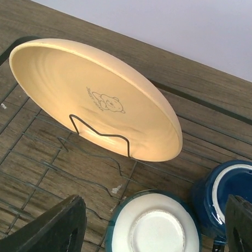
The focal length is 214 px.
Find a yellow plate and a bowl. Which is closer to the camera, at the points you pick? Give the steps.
Yellow plate: at (93, 93), depth ≈ 24.7 cm
Bowl: at (154, 232), depth ≈ 21.3 cm
Compare the depths: 21.3 < 24.7
Closer to the camera: bowl
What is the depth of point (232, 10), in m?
0.314
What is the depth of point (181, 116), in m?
0.366
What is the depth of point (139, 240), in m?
0.209
